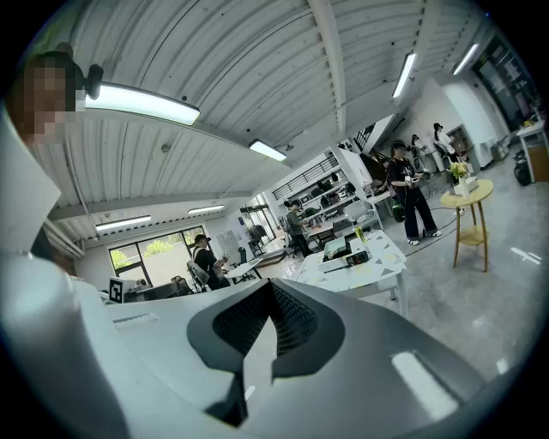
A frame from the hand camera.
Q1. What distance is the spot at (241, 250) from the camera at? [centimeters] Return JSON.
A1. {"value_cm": 413.2}

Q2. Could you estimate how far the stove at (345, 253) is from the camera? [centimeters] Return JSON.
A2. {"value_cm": 80.5}

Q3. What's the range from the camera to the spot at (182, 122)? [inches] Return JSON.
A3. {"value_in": 37.3}

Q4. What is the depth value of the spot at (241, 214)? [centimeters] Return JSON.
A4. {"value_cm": 542.6}

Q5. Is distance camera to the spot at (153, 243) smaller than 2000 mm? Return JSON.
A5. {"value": false}

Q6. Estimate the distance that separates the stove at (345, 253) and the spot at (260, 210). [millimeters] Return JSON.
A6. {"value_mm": 5018}

